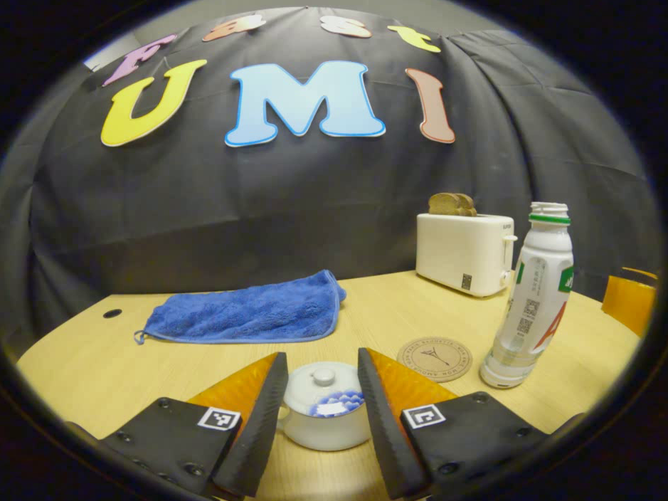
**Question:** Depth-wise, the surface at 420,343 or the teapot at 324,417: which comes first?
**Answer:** The teapot at 324,417

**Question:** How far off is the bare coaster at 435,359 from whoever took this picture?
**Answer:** Around 24.2 cm

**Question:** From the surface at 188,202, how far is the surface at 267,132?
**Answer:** Around 29.7 cm

